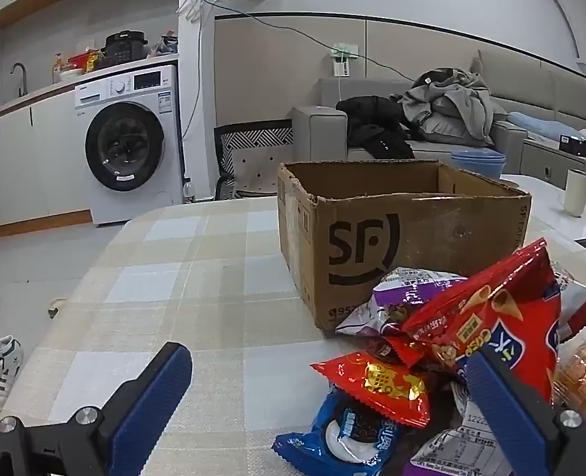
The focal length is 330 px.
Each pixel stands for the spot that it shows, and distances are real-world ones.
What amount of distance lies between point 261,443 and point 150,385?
0.532 ft

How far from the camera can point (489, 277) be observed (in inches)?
6.83

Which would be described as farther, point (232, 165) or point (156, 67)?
point (232, 165)

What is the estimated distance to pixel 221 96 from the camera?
236.5 centimetres

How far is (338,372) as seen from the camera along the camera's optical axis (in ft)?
0.661

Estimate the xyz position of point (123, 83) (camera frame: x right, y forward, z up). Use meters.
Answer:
(-1.156, 1.819, 1.028)

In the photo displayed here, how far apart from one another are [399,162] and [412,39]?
2.534 m

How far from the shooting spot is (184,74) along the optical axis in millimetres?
1858

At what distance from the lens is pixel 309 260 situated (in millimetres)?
297

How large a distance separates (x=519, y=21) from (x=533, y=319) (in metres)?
3.689

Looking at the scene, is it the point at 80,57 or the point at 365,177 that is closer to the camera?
the point at 365,177

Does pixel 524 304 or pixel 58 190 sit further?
pixel 58 190

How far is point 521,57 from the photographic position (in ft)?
7.568

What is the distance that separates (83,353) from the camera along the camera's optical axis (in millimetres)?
278

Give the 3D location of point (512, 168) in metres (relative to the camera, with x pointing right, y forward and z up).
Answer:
(1.477, 1.852, 0.497)

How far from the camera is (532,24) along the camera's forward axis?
2.187 metres

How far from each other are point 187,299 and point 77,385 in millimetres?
170

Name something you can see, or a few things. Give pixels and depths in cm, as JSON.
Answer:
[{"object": "blue cookie packet", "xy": [338, 451], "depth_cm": 16.2}, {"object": "checked tablecloth", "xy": [166, 290], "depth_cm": 39.2}, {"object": "open cardboard box", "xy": [392, 236], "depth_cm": 27.5}, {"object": "small red packet", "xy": [381, 387], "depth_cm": 18.7}, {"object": "big red chips bag", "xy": [493, 322], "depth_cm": 15.9}]
